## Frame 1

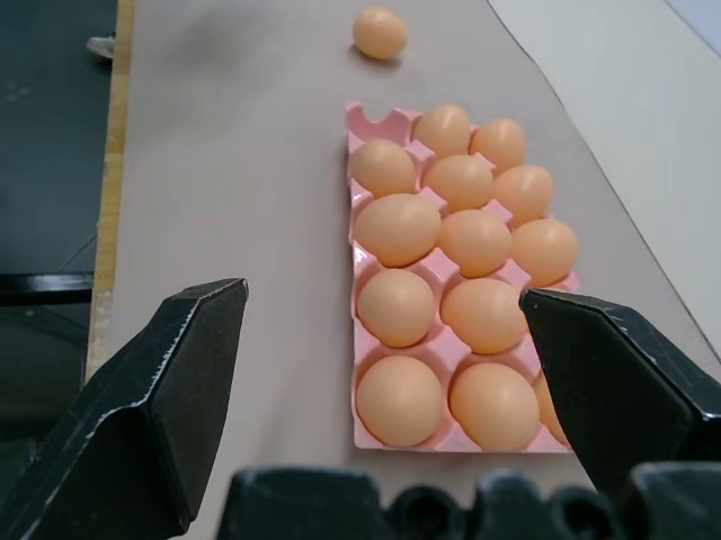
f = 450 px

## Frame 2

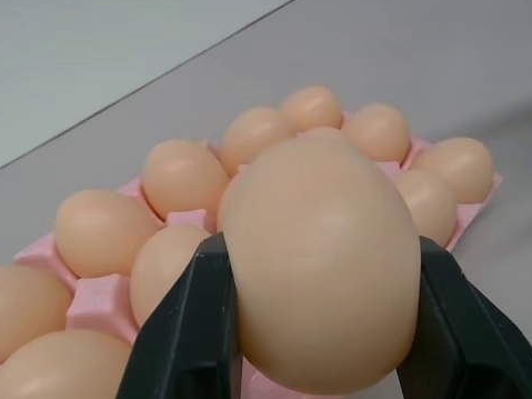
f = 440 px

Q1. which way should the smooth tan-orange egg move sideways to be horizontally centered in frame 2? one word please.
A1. right

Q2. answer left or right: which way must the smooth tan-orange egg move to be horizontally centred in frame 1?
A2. left

